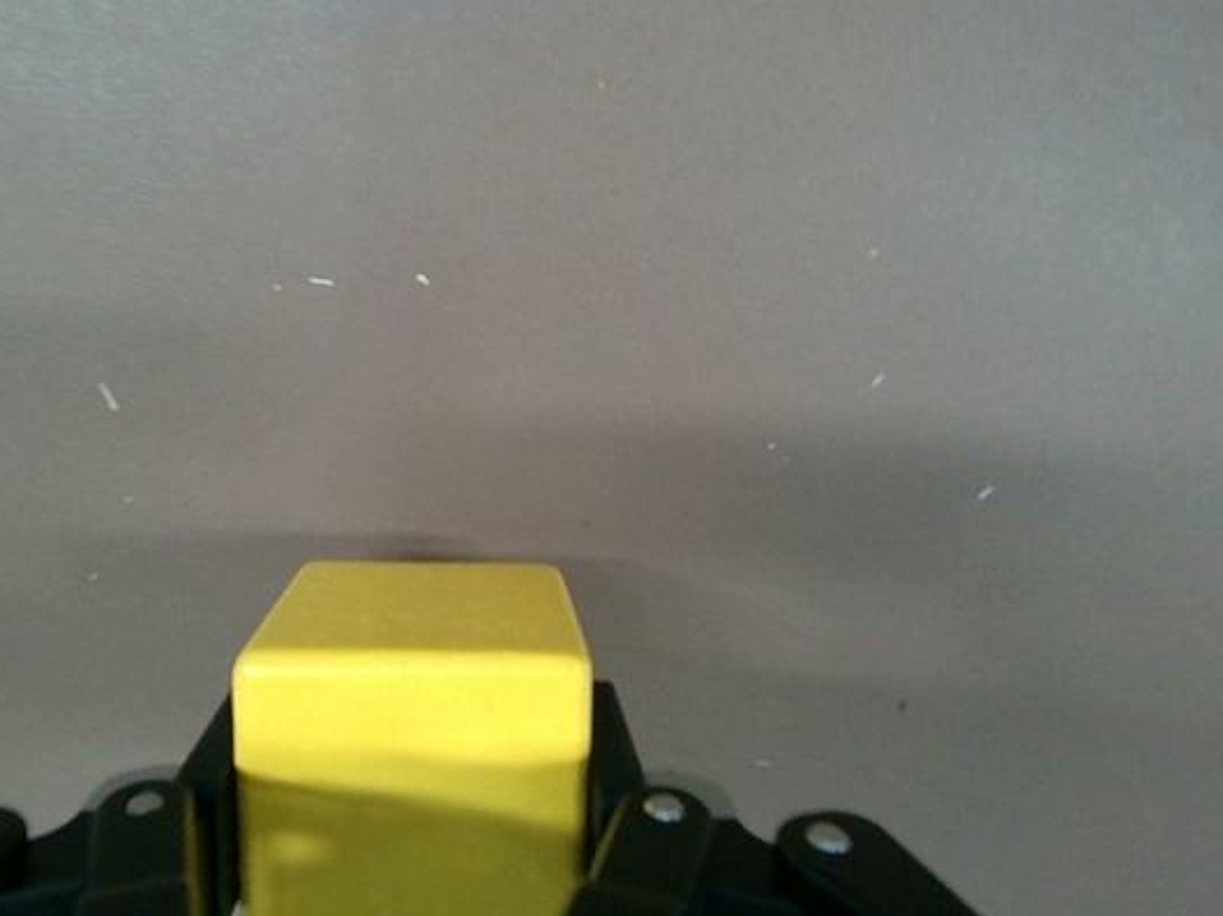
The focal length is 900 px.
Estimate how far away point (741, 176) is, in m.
0.182
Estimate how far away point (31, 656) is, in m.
0.206
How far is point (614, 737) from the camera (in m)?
0.134
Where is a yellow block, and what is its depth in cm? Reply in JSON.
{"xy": [416, 695], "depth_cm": 12.2}
